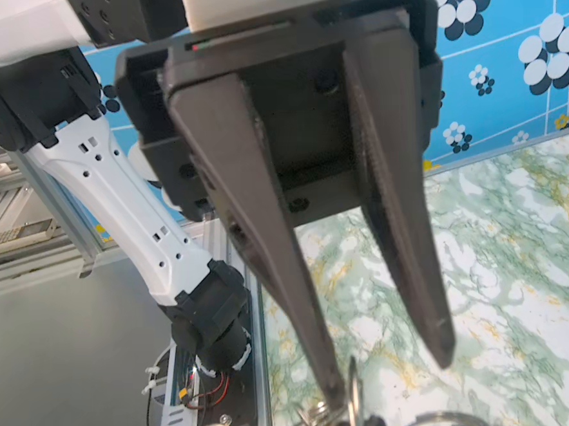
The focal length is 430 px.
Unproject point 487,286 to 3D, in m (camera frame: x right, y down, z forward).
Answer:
(0.284, 0.095, 0.568)

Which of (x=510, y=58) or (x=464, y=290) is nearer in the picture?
(x=464, y=290)

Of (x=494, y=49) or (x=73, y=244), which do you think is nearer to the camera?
(x=494, y=49)

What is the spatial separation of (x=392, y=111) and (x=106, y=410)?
610 millimetres

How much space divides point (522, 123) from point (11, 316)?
980 mm

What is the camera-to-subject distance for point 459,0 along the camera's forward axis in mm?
670

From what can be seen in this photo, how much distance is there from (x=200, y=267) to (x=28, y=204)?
72.5 centimetres

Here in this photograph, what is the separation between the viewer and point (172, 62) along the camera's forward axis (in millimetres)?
135

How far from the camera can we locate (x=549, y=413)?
0.43m

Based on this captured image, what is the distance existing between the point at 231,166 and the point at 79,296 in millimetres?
752

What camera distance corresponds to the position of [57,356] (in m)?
0.70

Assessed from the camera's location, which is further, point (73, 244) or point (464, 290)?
point (73, 244)

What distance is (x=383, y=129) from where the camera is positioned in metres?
0.12

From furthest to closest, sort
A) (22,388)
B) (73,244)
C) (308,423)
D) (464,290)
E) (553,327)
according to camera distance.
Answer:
(73,244)
(22,388)
(464,290)
(553,327)
(308,423)

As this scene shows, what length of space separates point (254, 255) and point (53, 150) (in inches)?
14.61

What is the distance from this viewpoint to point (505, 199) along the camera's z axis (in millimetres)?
674

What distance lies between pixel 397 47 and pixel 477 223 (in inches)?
23.51

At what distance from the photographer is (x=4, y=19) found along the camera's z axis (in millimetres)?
322

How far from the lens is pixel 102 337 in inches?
27.68

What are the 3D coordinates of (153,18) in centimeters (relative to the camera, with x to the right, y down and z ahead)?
(-6.3, -9.2, 22.6)

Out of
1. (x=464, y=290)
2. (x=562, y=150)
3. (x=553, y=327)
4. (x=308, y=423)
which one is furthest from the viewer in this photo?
(x=562, y=150)

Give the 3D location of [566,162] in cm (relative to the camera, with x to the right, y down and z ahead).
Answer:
(49.7, -8.3, 69.1)

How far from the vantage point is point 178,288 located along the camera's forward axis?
49.9cm
